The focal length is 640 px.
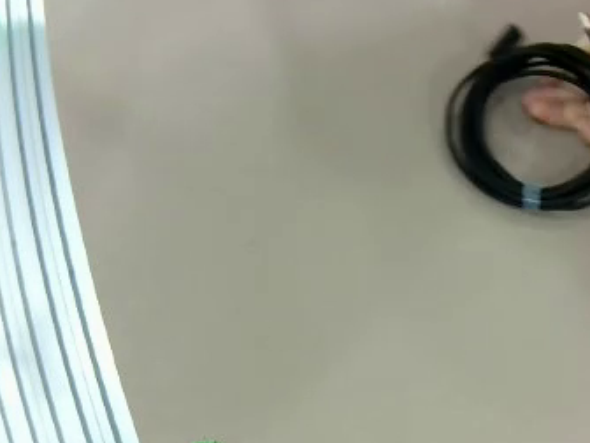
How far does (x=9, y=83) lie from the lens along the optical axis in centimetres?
70.0

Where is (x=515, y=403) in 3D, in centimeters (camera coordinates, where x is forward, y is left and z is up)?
(39.9, -14.6, -12.0)

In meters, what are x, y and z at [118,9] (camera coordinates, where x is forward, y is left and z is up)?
(0.526, 0.155, 0.185)

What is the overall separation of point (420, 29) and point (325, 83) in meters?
0.087

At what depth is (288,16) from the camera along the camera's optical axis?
50.0 centimetres

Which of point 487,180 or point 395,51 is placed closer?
point 487,180

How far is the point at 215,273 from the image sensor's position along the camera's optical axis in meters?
0.451

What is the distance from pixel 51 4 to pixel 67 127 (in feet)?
0.440

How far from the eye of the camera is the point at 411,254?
0.436m

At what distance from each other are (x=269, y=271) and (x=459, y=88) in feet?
0.629

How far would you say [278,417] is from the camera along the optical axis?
0.418 meters

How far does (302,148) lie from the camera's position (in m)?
0.467

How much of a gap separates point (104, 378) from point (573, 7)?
534mm

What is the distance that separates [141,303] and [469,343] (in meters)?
0.232

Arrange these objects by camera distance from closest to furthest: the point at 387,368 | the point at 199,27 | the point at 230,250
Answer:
the point at 387,368
the point at 230,250
the point at 199,27

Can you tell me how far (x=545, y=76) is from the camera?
45.0cm

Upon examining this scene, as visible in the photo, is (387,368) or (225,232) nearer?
(387,368)

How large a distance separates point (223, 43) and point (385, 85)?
0.133 m

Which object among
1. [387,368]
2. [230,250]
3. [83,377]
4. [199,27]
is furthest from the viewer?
[83,377]

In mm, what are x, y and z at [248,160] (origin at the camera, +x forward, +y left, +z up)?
(470, 34, 45)

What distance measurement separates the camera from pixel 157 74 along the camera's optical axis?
50.1 cm

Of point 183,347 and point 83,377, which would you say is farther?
point 83,377

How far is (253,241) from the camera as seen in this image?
17.84 inches
